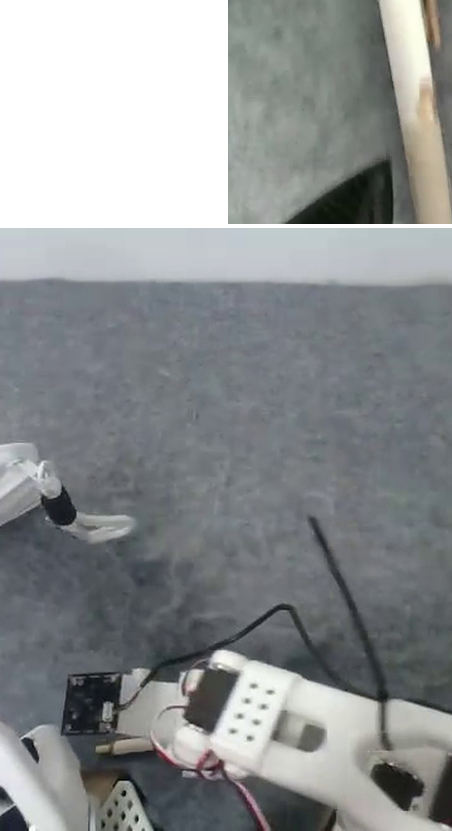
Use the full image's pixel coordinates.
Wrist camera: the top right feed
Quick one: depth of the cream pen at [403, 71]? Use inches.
About 4.6 in from the camera.
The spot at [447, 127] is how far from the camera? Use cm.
Close to 13.4 cm.
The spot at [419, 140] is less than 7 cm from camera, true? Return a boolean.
false
